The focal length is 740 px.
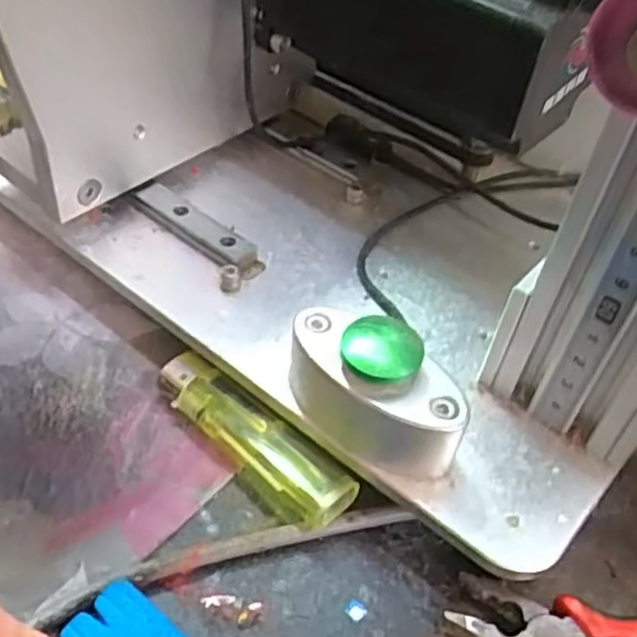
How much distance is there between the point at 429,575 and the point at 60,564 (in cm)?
10.7

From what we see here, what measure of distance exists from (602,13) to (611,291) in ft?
0.250

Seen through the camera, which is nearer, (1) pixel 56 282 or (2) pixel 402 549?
(2) pixel 402 549

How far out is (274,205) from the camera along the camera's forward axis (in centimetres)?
30.0

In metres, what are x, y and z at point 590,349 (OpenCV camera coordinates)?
(0.075, 0.009, 0.205)

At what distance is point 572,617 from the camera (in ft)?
0.664

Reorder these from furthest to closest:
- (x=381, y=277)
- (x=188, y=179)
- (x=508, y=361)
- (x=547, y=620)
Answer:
(x=188, y=179) > (x=381, y=277) > (x=508, y=361) > (x=547, y=620)

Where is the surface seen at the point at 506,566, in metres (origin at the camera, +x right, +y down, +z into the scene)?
(0.051, 0.067, 0.200)

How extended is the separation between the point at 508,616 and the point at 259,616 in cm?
7.0

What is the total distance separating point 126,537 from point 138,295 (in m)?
0.084

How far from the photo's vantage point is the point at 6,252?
297mm

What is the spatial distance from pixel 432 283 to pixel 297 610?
0.415 ft

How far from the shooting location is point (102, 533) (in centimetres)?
21.6

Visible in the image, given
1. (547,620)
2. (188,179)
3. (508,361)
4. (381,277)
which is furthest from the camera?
(188,179)

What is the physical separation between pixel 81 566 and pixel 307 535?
6.6cm

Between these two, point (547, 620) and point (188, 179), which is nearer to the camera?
point (547, 620)

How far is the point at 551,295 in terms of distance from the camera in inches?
8.27

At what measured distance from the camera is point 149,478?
23.1 cm

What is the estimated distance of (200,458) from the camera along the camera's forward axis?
0.780 ft

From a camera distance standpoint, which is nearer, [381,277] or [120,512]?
[120,512]

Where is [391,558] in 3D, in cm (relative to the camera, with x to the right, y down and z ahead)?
(2.2, 7.2, 21.9)

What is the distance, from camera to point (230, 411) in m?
0.236

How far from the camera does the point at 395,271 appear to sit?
0.276m
